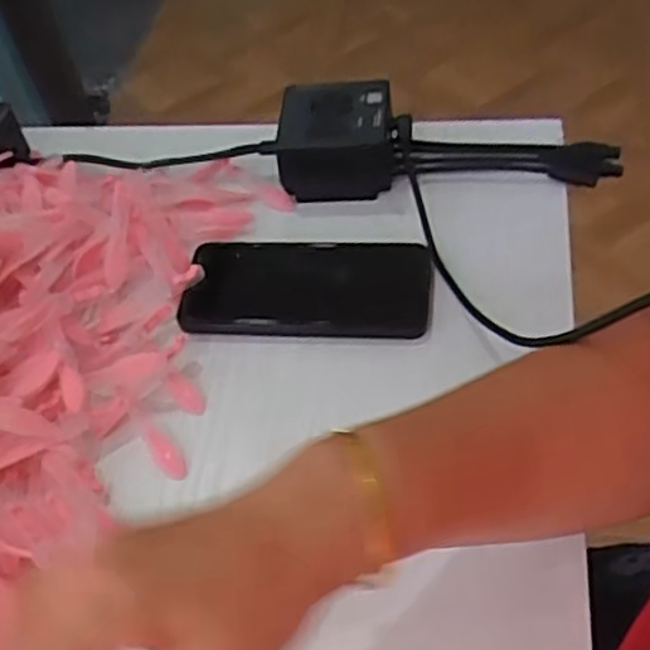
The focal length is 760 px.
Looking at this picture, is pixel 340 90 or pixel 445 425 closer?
pixel 445 425

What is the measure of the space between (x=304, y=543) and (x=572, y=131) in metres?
2.02

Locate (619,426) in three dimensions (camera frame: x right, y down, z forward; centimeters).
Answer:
(11.9, 4.1, 31.0)

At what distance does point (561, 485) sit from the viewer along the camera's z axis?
0.31m

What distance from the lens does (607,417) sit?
309 mm

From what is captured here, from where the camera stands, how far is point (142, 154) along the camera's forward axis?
2.198 ft

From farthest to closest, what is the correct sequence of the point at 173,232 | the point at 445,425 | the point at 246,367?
the point at 173,232 → the point at 246,367 → the point at 445,425

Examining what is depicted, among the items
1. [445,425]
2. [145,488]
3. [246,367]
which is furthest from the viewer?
[246,367]

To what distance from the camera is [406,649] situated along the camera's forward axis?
1.159 feet

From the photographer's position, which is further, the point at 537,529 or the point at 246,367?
the point at 246,367

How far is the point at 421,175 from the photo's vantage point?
22.49 inches

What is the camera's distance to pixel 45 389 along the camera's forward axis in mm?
443

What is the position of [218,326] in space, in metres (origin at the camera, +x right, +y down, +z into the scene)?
(-0.068, 0.002, 0.487)

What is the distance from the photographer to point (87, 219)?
53.6 centimetres

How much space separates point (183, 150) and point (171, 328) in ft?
0.75

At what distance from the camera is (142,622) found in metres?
0.23

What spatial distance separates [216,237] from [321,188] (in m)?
0.08

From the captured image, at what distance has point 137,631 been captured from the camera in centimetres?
22.8

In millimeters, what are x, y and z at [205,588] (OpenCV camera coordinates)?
(-37, 82, 232)

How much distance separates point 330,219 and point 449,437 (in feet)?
0.92

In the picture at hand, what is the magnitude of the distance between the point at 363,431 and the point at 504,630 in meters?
0.14

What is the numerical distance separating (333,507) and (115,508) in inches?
8.09

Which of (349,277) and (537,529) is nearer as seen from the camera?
(537,529)
